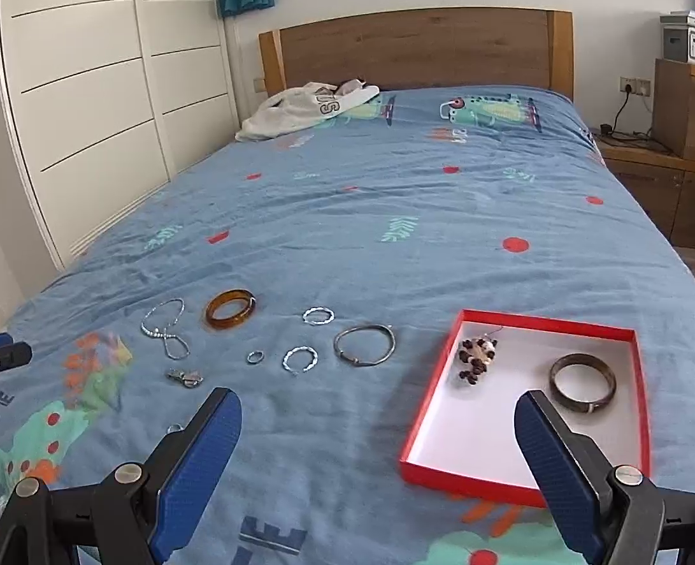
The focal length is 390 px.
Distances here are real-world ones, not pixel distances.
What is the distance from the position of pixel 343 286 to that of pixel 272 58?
1792 millimetres

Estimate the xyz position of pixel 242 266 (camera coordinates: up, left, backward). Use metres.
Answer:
(0.026, 0.173, -0.632)

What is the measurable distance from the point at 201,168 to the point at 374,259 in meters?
0.992

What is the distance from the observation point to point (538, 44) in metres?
1.390

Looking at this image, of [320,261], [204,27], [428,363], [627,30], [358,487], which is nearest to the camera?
[358,487]

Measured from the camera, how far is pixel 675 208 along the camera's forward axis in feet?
4.105

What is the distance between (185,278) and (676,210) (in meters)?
1.846

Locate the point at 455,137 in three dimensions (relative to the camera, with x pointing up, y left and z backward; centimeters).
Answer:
(46.3, -33.9, -115.8)

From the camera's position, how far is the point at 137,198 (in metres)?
1.483

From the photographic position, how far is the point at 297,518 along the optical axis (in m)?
0.288

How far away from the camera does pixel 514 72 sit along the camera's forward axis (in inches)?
59.13

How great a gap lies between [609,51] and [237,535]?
211.7 cm

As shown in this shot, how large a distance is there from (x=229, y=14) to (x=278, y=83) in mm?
554

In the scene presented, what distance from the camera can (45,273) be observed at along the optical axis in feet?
3.662

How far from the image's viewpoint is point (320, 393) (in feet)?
1.290

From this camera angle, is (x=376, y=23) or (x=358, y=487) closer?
(x=358, y=487)

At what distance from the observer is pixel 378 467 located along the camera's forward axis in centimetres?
31.8

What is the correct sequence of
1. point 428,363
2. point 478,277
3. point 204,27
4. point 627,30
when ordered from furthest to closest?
point 204,27 → point 627,30 → point 478,277 → point 428,363

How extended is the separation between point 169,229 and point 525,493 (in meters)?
0.855

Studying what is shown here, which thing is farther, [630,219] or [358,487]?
[630,219]

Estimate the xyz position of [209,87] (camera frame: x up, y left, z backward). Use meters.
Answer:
(1.045, 0.763, -1.848)

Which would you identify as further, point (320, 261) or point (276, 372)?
point (320, 261)

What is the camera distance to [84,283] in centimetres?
73.4
